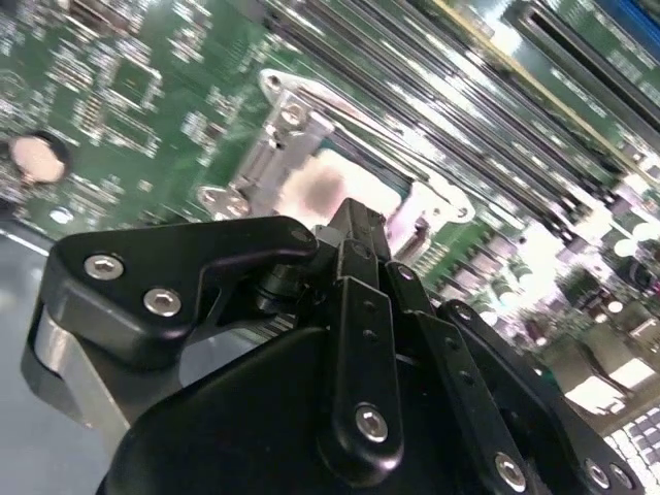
**Question:** At what distance from the camera does the point at <475, 457> appear?
A. 3 in
B. 2 in
C. 1 in
D. 4 in
**Answer:** A. 3 in

**Question:** What's the range from the camera to the point at <248, 186>?
A. 3 in
B. 2 in
C. 14 in
D. 7 in
**Answer:** D. 7 in

**Question:** depth of the point at <549, 161>
A. 12 in
B. 6 in
**Answer:** B. 6 in

**Question:** What depth would a depth sensor at the camera report for the point at <398, 167>?
A. 4 in
B. 3 in
C. 7 in
**Answer:** C. 7 in

**Question:** How far away from the viewer does the point at <410, 162> sit?
A. 23 in
B. 12 in
C. 6 in
**Answer:** C. 6 in

**Question:** What's the depth of the point at <402, 125> in this frame?
A. 9 in
B. 6 in
**Answer:** B. 6 in

**Question:** Please compute the straight-line distance between the point at <475, 457> and the point at <185, 175>.
A. 26 in
B. 12 in
C. 6 in
D. 53 in
**Answer:** C. 6 in

